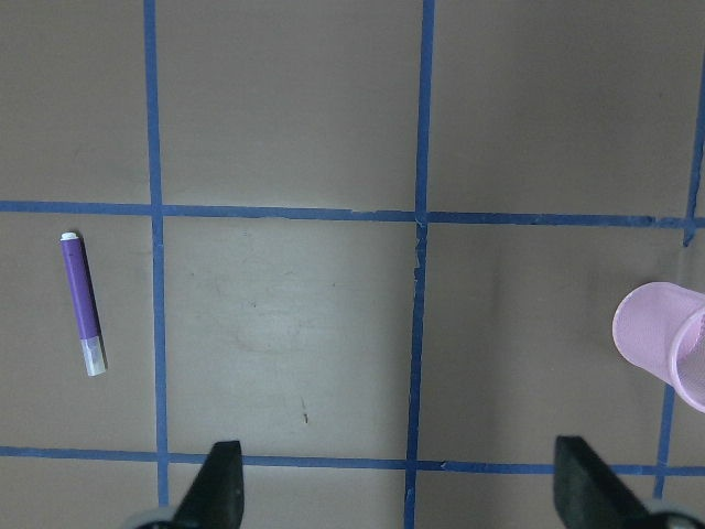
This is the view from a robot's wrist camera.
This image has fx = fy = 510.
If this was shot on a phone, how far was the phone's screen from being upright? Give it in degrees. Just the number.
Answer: 82
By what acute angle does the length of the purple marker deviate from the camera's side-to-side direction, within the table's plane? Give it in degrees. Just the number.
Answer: 83
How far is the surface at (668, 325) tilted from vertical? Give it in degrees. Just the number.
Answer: 4
